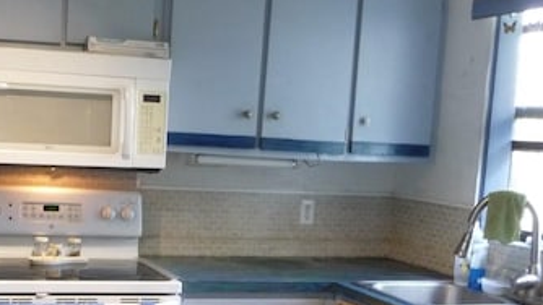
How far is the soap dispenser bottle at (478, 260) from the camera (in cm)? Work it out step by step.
Opposite edges: (479, 229), (474, 290)
Physical size ~ 22.8 cm
Size in the image = sqrt((479 - 474)**2 + (290 - 229)**2) = 61 px
Focal length ~ 880 px
Depth = focal length * physical size / size in the image = 880 * 22.8 / 61 = 328.9 cm
